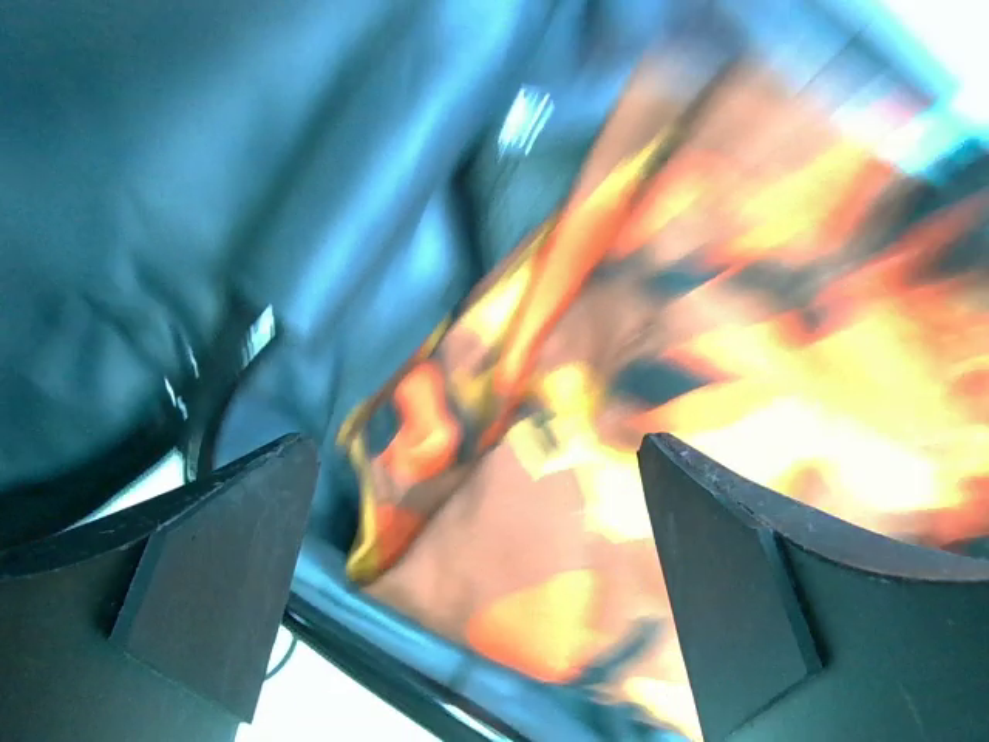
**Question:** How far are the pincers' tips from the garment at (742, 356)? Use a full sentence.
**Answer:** Measured from the fingertips, the garment at (742, 356) is 5.6 in away.

